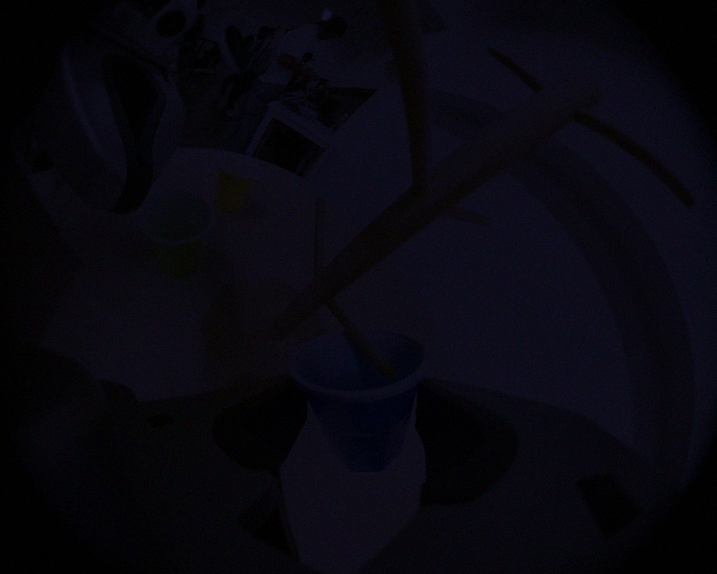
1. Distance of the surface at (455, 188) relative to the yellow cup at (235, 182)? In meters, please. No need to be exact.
Around 0.27 m.
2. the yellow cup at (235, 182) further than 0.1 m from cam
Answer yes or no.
Yes.
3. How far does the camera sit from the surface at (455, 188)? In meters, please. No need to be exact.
Around 0.06 m.
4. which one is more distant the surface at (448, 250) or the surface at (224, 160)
The surface at (448, 250).
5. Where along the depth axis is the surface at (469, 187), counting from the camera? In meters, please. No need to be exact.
Around 0.06 m.
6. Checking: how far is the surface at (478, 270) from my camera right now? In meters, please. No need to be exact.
Around 0.54 m.
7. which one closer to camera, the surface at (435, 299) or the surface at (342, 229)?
The surface at (342, 229).
